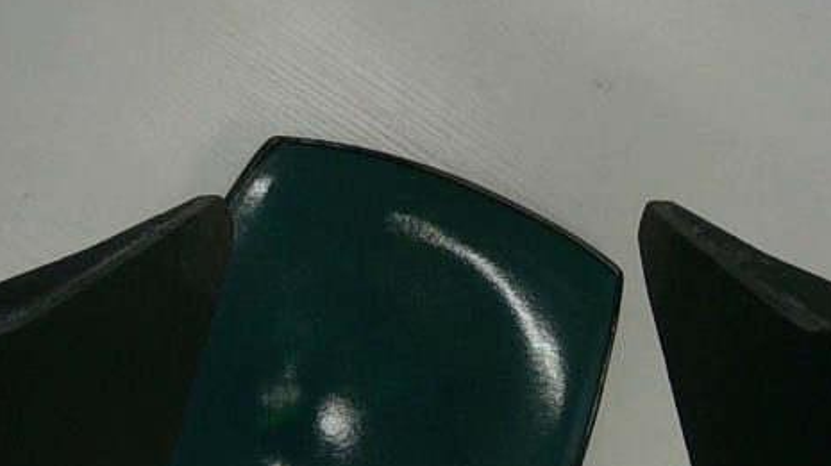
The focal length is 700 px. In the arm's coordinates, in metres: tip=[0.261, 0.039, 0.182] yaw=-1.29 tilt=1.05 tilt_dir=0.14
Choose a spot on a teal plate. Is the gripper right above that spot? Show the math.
Teal plate: at (394, 397)
Going straight down, the gripper lands at: (366, 225)
Gap right in the image ≈ 0.013 m
Gap up in the image ≈ -0.070 m
Image right, in the arm's axes = (cos(yaw), sin(yaw)) = (cos(-1.29), sin(-1.29)) = (0.277, -0.961)
Image up, in the arm's axes = (-sin(yaw), cos(yaw)) = (0.961, 0.277)
Move = gap right · image right + gap up · image up = 0.013 · (0.277, -0.961) + (-0.070) · (0.961, 0.277) = (-0.064, -0.032) m
Goal = tip + move = (0.261, 0.039) + (-0.064, -0.032) = (0.197, 0.007) m
Length of the move = √((-0.064)² + (-0.032)²) = 0.072 m
Lined up (within 0.02 m)? 0.072 ≥ 0.02, so no
